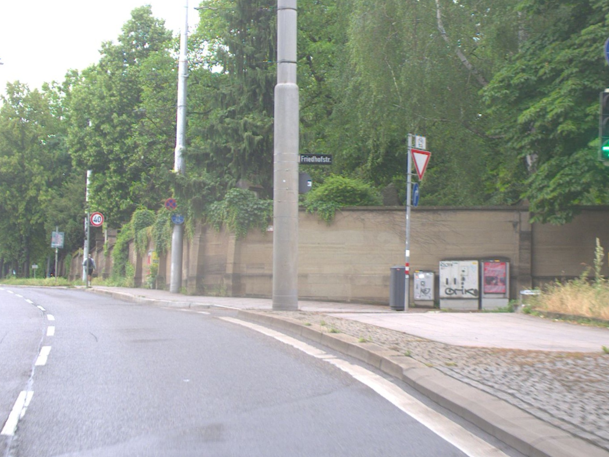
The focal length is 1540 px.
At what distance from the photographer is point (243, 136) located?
4731 centimetres

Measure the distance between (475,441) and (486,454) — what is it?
0.52 metres

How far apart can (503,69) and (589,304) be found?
20.4m

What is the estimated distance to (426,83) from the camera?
43391 mm

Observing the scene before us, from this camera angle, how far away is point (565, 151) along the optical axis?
138 feet

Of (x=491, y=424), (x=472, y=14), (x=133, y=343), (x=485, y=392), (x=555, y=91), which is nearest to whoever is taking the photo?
(x=491, y=424)

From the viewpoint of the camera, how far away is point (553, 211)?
41235 millimetres

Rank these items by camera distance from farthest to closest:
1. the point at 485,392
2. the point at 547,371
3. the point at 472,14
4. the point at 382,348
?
1. the point at 472,14
2. the point at 382,348
3. the point at 547,371
4. the point at 485,392

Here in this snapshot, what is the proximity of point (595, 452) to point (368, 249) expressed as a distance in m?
36.4

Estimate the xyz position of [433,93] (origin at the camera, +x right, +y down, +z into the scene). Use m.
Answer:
(3.66, -3.80, 43.65)

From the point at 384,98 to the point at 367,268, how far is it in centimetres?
500

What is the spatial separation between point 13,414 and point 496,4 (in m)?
34.0

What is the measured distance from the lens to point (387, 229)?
149ft

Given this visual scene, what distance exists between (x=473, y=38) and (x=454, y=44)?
25.3 inches

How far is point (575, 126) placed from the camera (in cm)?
3982

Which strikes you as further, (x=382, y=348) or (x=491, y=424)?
(x=382, y=348)

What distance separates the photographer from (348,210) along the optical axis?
150 ft

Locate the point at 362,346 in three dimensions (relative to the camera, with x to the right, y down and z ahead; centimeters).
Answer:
(65, 132, 1726)

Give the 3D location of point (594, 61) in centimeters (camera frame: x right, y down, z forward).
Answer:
(730, -417, 3867)

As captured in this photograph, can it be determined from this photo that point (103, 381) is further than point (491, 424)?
Yes

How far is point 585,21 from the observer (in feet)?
133

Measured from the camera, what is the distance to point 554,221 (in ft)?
145

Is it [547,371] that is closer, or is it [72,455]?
[72,455]
